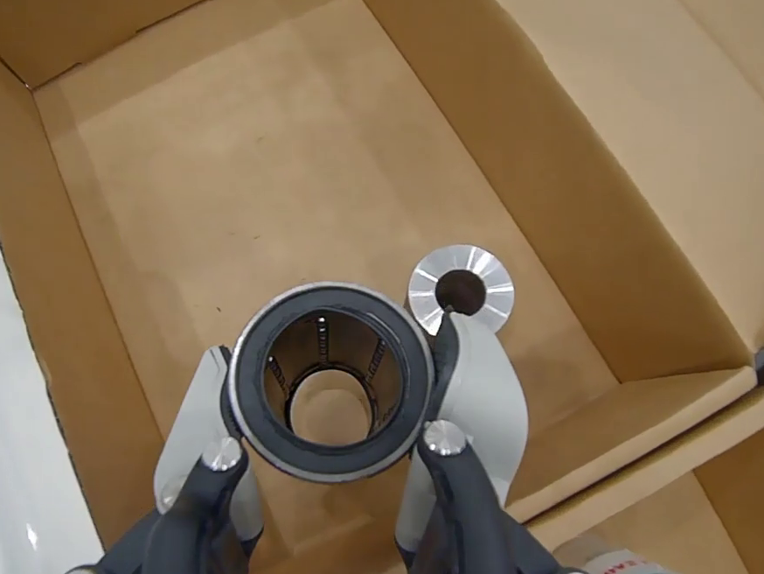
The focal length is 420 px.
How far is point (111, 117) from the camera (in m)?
0.234
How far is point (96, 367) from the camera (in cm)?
17.0
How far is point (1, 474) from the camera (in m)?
0.105
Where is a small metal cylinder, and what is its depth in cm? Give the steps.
Position in the image: (461, 278)
Edges: (407, 292), (513, 286)
Size in pixels = √((513 − 407)² + (292 − 286)²) = 106 px
True size ≈ 3.9 cm
Distance = focal length × true size / size in pixels = 420 × 3.9 / 106 = 15.5 cm
